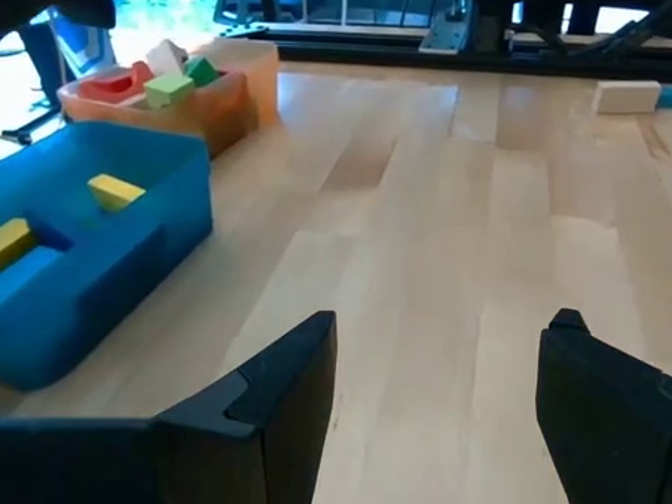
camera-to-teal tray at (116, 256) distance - 285 mm
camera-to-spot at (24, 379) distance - 268 mm
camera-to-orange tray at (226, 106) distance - 459 mm
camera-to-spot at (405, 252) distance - 338 mm
